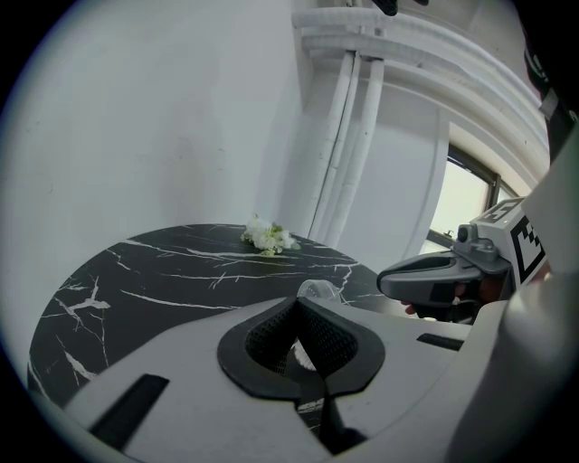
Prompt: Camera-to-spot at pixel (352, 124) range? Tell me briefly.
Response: The depth is 62.2cm.

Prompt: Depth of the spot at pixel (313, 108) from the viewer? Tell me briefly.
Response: Roughly 79.4cm from the viewpoint.

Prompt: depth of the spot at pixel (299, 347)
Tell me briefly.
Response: It's about 15.3cm away.

